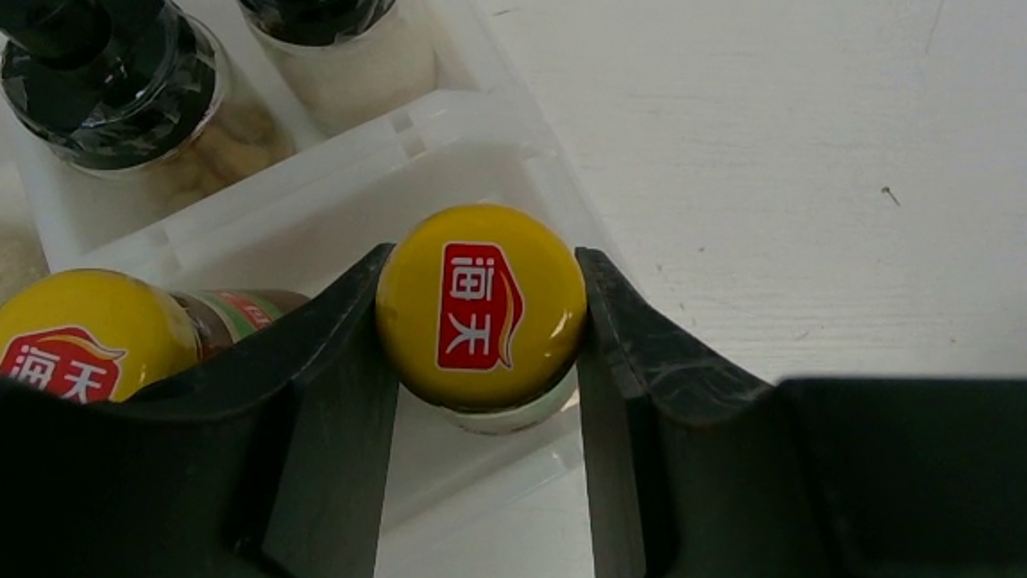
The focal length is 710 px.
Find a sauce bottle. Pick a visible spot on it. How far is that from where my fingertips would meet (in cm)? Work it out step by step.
Where the fingertips would meet: pixel (490, 265), depth ≈ 14.9 cm
Sauce bottle: pixel (480, 299), depth ≈ 10.9 cm
Forward = object depth - fingertip depth = 10.9 - 14.9 = -4.0 cm
Right of the fingertips ≈ 0.0 cm
Down from the fingertips ≈ 0.1 cm
Distance = sqrt(forward^2 + right^2 + down^2) = sqrt((-4.0)^2 + 0.0^2 + 0.1^2) = 4.0 cm
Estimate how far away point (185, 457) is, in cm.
5.3
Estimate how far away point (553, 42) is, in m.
0.337
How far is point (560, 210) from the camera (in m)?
0.272
